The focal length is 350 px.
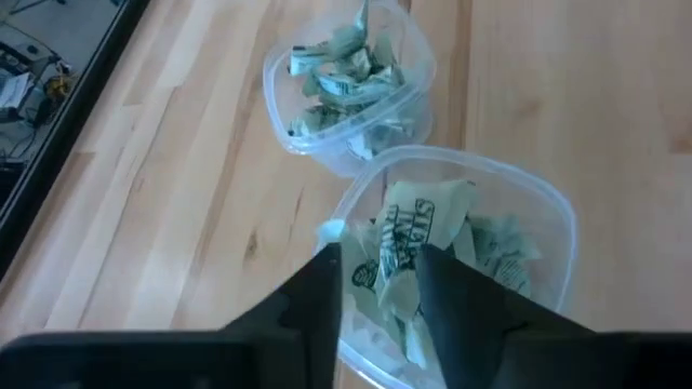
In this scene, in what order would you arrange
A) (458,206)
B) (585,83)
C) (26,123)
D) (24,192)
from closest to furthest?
(458,206) → (585,83) → (24,192) → (26,123)

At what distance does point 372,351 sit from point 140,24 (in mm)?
494

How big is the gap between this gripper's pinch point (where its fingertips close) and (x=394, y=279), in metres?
0.014

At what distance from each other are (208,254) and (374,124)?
14.9 cm

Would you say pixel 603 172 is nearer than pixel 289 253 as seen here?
Yes

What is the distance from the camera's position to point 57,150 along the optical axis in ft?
1.198

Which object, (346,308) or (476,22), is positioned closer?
(346,308)

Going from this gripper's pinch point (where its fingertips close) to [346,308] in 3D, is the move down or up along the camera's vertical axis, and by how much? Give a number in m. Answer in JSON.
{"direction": "down", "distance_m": 0.020}

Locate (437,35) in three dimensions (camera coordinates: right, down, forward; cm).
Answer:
(6.0, -11.0, 23.6)

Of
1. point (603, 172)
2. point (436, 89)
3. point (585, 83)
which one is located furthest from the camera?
point (436, 89)

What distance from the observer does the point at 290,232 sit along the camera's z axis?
8.55 inches

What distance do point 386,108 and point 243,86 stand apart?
18.2cm

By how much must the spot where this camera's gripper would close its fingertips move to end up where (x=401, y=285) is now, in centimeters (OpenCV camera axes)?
(0.8, 1.1, 0.9)

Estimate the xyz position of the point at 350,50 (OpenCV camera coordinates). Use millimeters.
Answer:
(1, -74, 176)

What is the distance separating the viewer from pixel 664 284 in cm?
13.7

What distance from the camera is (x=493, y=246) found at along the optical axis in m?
0.124

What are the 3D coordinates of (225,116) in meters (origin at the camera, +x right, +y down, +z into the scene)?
(-0.103, -0.068, 0.290)

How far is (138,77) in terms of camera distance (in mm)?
377

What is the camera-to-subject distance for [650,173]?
0.154 meters

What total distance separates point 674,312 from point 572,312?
33 mm

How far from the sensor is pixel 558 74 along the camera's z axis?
190mm

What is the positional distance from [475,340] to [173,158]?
11.50 inches

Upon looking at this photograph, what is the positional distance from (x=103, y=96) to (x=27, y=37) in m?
3.956

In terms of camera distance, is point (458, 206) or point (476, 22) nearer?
point (458, 206)

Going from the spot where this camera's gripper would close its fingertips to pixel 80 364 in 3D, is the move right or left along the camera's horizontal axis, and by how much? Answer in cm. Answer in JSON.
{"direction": "left", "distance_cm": 3.8}

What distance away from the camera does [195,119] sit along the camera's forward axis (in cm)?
30.6

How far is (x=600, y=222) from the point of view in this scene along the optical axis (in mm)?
154
